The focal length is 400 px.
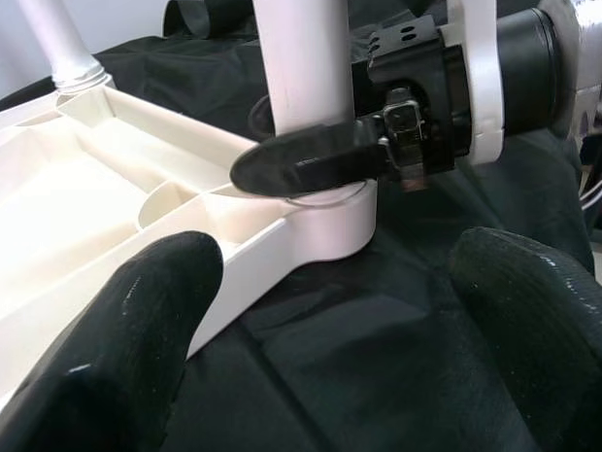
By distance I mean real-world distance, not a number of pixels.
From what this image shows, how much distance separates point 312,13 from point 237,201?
95 mm

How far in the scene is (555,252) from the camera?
73 millimetres

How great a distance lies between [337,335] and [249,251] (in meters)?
0.054

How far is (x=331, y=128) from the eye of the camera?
155 mm

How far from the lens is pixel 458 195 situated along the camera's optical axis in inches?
8.51

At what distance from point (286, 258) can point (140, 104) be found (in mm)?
215

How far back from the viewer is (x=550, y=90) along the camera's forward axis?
0.142m

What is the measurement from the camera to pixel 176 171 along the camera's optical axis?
0.288 m

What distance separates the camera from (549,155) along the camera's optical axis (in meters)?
0.233

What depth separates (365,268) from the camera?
190 millimetres

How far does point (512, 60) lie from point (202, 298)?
13.4 centimetres

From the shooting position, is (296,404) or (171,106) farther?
(171,106)

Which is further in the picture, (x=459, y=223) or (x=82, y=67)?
(x=82, y=67)

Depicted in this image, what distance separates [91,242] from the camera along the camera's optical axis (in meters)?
0.213

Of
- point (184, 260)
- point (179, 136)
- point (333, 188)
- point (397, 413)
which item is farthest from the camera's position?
point (179, 136)

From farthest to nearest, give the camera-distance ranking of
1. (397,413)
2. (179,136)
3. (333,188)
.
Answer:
(179,136) > (333,188) > (397,413)

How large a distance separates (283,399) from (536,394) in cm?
10.0

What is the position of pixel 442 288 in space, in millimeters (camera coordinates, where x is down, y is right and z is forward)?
(27, 62, 172)

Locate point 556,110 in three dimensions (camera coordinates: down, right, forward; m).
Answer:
(-0.044, 0.097, 0.147)

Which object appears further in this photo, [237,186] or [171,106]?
[171,106]

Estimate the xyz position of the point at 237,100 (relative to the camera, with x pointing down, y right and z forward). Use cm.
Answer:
(-11.2, -5.6, 35.2)

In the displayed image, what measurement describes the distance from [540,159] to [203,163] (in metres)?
0.222

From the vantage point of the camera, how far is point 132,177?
10.84 inches
